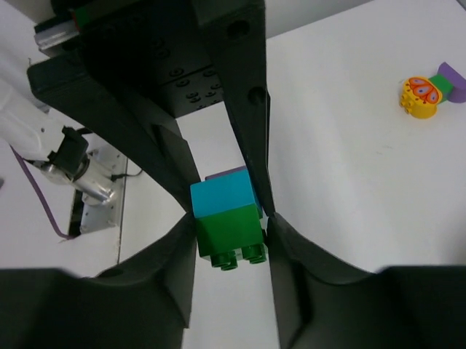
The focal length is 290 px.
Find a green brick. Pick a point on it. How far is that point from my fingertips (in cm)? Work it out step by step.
Where the fingertips would meet: at (232, 221), depth ≈ 14.9 cm
Green brick: at (230, 236), depth ≈ 13.7 cm
Ahead = object depth − fingertip depth = 13.7 − 14.9 = -1.2 cm
Right of the fingertips ≈ -0.1 cm
Down from the fingertips ≈ 0.5 cm
Total distance = √(ahead² + right² + down²) = √((-1.2)² + (-0.1)² + 0.5²) = 1.3 cm
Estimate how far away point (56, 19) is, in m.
0.100
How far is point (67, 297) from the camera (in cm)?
3.6
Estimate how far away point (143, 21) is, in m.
0.095
